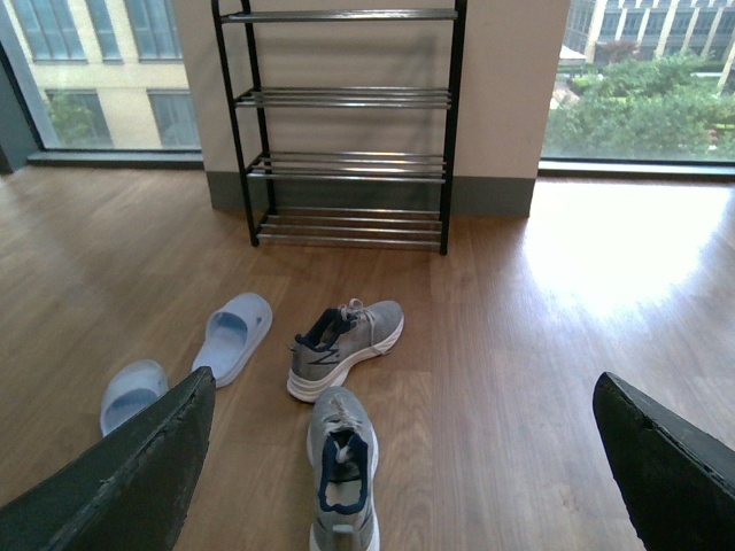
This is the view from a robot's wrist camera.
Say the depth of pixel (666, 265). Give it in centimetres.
Roughly 110.8 centimetres.

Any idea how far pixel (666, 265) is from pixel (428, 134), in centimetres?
Roughly 67.6 centimetres.

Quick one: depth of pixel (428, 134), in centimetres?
Roughly 121.2 centimetres.

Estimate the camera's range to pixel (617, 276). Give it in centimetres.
Roughly 107.1 centimetres.

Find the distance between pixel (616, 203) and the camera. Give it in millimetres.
Roughly 1427 millimetres.

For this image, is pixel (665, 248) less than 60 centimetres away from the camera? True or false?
False.

